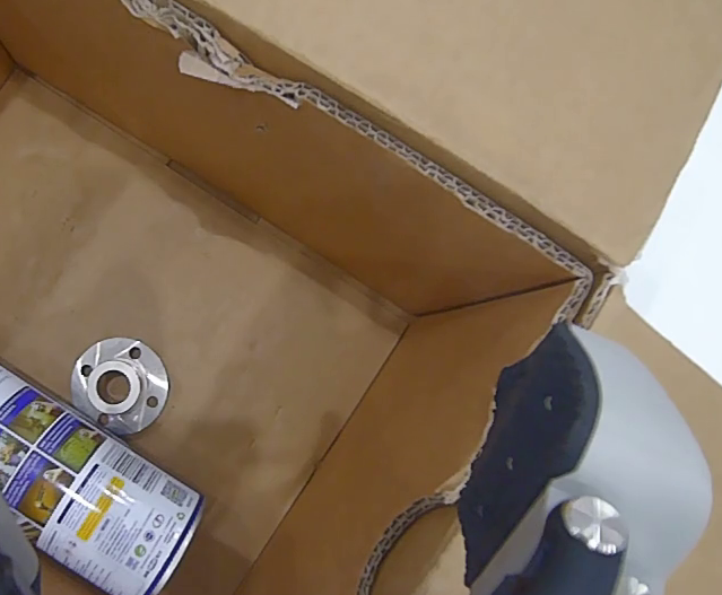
the spot at <36, 25> vs the spot at <721, 313>, which is further away
Answer: The spot at <721, 313>.
How far off is the spot at <471, 409> from whoever took this picture?
Answer: 20.1 centimetres.
At what distance from the camera does the spot at <254, 291> appear?
Answer: 31.6 centimetres.
